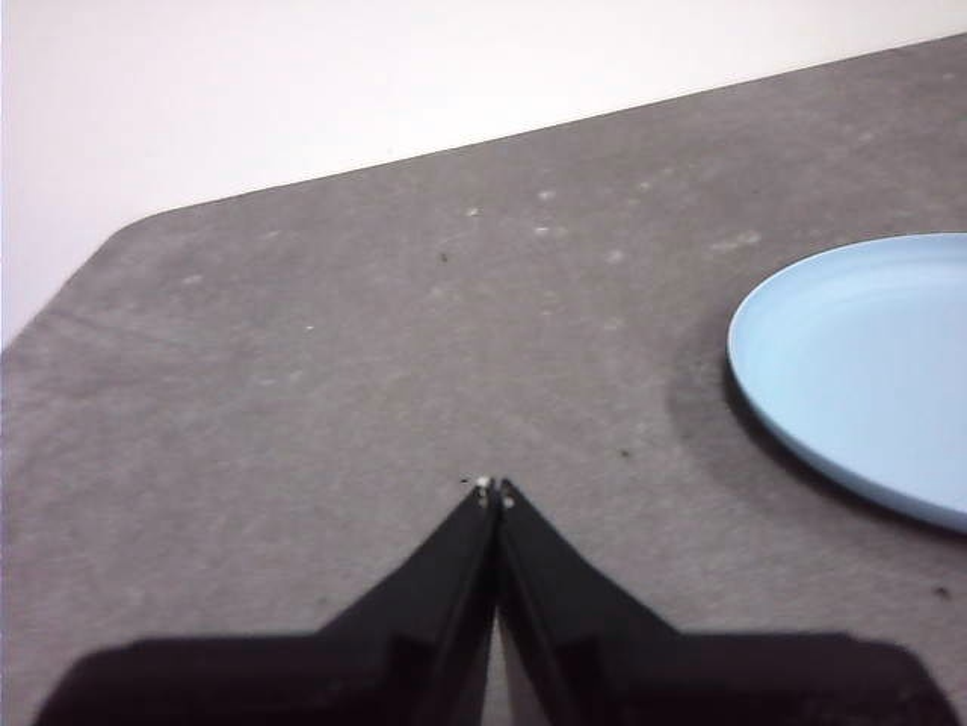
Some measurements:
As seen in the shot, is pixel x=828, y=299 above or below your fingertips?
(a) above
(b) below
a

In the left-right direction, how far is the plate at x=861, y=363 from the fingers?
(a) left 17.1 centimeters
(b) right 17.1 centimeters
b

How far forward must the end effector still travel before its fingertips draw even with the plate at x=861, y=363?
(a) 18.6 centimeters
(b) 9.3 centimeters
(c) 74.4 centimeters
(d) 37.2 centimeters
a

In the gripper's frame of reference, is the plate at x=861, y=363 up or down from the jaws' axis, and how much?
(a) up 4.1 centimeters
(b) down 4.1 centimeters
b

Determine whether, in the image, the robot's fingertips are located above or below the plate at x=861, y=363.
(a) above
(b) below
b

